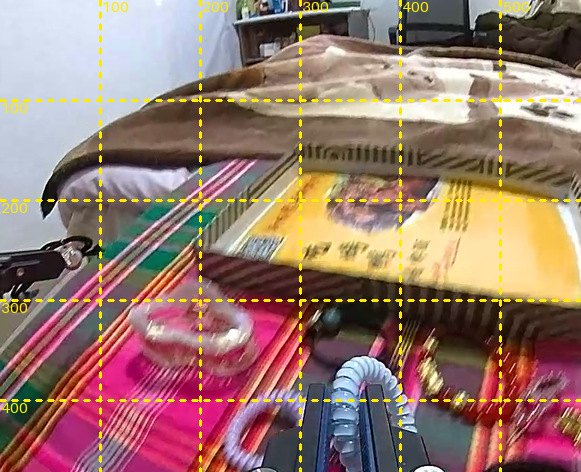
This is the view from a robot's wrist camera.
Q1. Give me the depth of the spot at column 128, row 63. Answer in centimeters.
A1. 162.7 cm

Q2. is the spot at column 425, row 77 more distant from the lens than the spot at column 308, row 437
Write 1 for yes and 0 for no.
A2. 1

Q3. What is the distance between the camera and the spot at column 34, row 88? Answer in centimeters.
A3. 121.9 cm

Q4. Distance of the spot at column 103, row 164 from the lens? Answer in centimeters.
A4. 70.6 cm

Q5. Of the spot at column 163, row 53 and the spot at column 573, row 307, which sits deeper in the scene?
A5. the spot at column 163, row 53

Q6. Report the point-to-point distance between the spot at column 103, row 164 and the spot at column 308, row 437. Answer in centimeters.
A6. 74.0 cm

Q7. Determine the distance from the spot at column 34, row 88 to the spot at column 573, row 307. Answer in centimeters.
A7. 162.2 cm

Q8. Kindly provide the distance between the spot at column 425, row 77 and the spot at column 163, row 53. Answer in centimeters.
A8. 137.1 cm

